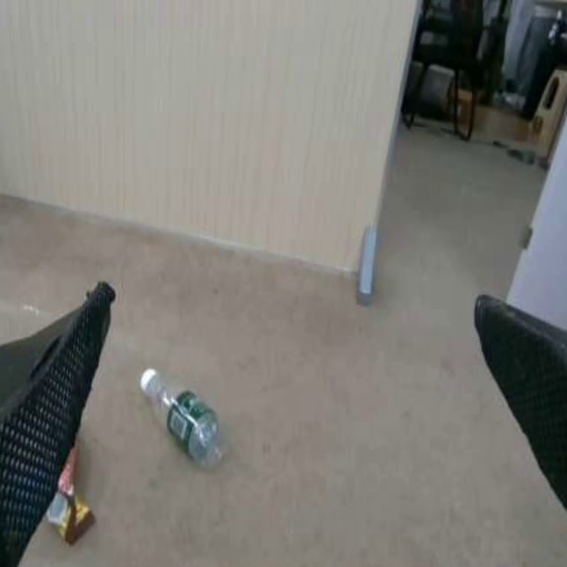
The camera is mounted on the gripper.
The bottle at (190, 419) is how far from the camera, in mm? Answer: 631 millimeters
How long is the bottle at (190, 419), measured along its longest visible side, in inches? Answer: 6.7 inches
